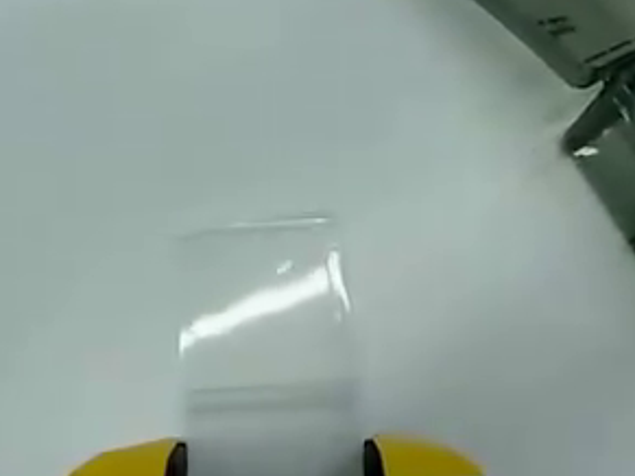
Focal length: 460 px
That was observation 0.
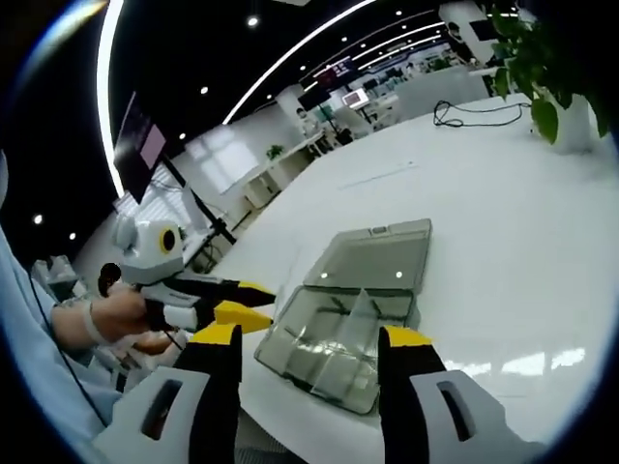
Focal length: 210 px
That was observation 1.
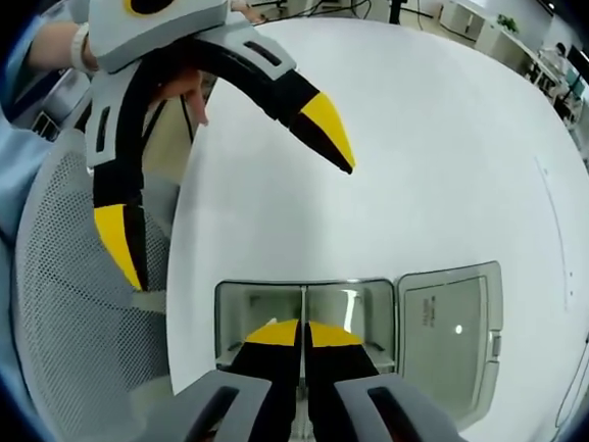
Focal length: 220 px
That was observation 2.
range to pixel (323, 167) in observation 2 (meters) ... 0.206
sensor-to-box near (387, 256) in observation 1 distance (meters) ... 0.246
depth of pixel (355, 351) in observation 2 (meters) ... 0.072
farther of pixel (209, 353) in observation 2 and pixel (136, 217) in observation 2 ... pixel (209, 353) in observation 2
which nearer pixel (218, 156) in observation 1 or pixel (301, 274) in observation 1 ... pixel (301, 274) in observation 1
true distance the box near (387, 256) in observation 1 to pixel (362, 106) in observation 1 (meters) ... 2.701
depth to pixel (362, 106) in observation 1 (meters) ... 2.237
